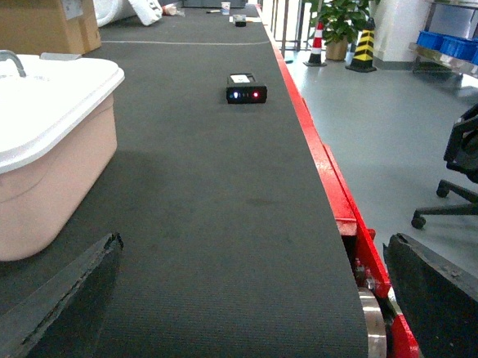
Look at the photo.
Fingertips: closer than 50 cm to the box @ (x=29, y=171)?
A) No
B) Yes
B) Yes
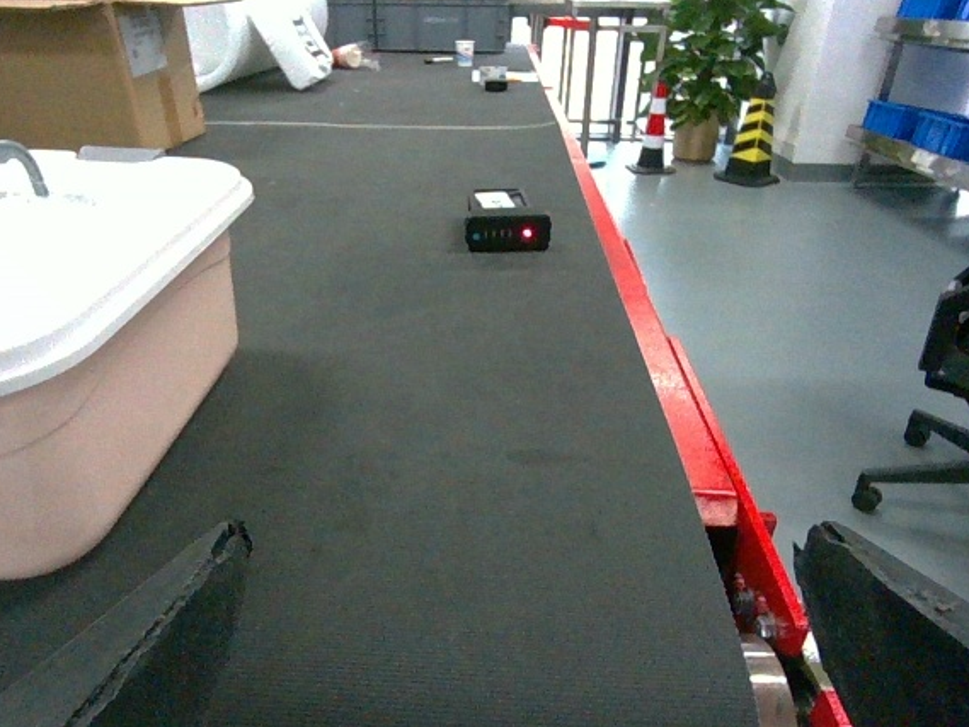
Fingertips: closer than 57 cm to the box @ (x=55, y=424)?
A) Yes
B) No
A) Yes
